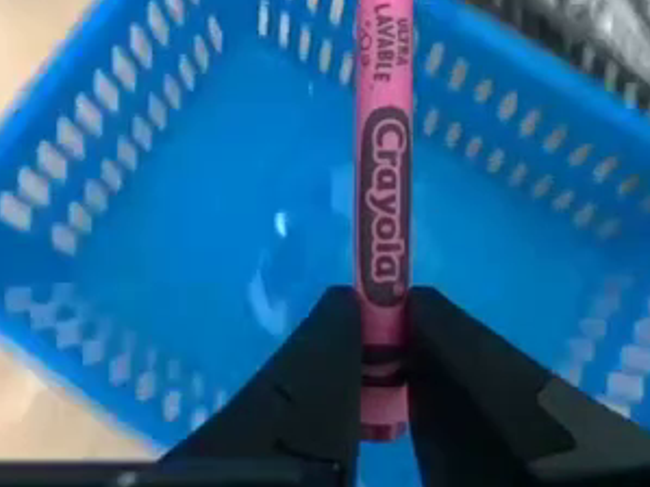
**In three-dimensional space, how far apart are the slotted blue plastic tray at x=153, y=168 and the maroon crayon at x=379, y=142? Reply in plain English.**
Approximately 119 mm.

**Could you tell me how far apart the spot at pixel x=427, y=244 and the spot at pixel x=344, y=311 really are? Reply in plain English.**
Around 113 mm, point to point.

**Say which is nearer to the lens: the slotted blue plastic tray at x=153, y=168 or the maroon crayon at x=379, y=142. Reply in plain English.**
That would be the maroon crayon.

